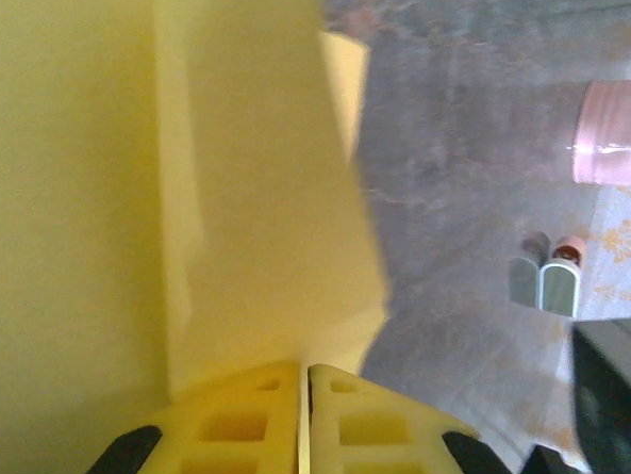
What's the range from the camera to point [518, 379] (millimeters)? 370mm
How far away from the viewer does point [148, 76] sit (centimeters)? 6.9cm
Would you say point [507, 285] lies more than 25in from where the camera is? No
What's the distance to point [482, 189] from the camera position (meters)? 0.205m
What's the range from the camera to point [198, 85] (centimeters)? 6.8cm
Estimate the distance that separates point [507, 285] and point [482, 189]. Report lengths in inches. 3.9in
